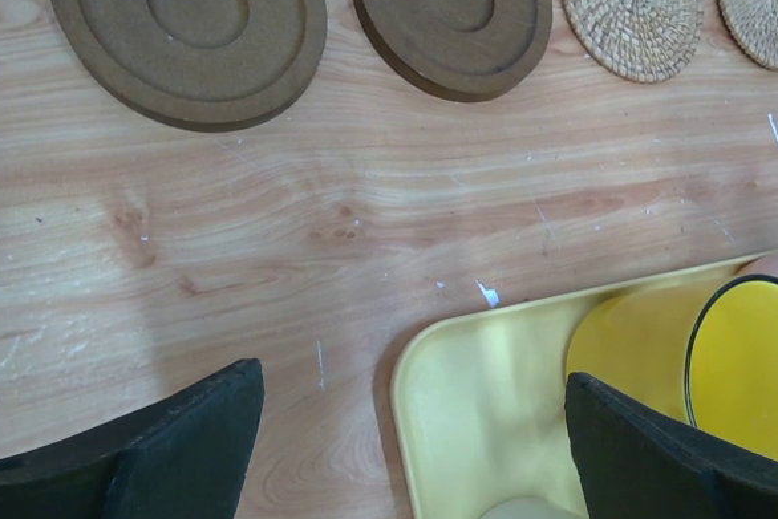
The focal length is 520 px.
> Looking at this frame, how far are the fingertips from the free tan coaster near <201, 60>?
[A] 17.1cm [B] 5.0cm [C] 2.7cm [D] 9.2cm
[A]
> Should you shift left or right to be lined up with the woven coaster near <640, 33>?
[A] left [B] right
[B]
> How far must the end effector move forward until its tips are level with the woven coaster near <640, 33>?
[A] 255.9cm [B] 24.9cm [C] 54.1cm [D] 117.6cm
[B]
